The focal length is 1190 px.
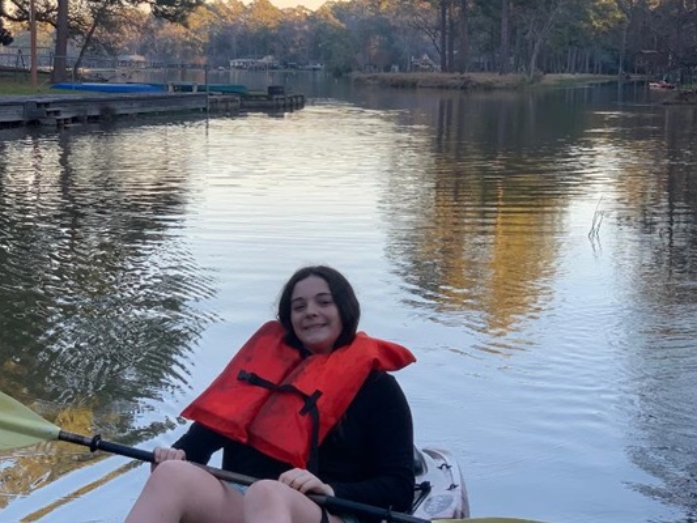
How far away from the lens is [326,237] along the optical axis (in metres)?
12.6

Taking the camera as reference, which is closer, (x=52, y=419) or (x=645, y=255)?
(x=52, y=419)

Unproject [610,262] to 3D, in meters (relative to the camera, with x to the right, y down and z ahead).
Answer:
(2.50, 0.01, 11.37)

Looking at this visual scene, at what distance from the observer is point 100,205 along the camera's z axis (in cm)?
1507

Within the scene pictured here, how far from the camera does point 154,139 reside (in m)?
28.5

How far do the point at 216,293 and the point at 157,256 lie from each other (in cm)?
185

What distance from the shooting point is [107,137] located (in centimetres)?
2844

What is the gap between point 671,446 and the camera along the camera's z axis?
6.20m

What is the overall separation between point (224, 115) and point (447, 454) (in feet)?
125

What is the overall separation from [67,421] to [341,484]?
3.04 m

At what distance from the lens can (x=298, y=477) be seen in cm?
351

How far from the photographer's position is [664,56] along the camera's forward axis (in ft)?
95.0

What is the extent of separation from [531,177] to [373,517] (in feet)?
53.5

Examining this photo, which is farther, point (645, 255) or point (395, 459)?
point (645, 255)

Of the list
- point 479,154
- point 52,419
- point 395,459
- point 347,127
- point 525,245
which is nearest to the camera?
point 395,459

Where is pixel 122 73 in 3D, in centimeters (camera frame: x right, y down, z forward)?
(-1084, -899, 5673)

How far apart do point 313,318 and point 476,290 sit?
6125mm

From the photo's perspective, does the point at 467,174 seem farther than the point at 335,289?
Yes

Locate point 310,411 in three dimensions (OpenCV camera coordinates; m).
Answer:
(-0.12, 0.47, 3.71)

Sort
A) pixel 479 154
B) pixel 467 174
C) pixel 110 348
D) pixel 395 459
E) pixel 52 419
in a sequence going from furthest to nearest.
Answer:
pixel 479 154 → pixel 467 174 → pixel 110 348 → pixel 52 419 → pixel 395 459

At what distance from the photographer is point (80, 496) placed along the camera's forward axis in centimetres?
526

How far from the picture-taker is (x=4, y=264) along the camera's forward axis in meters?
10.7

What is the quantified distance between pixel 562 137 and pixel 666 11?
2200 centimetres
